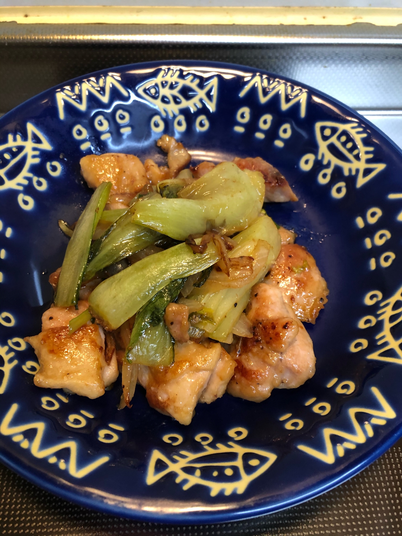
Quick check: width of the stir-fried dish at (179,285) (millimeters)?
146mm
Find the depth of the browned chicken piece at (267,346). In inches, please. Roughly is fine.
9in
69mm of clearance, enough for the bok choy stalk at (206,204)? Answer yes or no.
Yes
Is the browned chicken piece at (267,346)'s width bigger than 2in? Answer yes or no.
No
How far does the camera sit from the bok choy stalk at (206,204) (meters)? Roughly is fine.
0.23m
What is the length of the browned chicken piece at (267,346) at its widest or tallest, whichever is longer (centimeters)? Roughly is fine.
6cm
